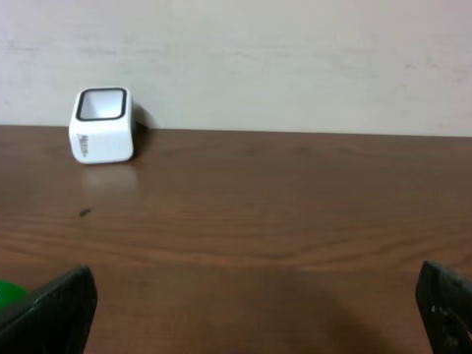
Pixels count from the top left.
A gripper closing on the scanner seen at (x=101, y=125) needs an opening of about 0.090 metres.
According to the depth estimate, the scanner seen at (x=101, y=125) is 0.467 metres from the camera.
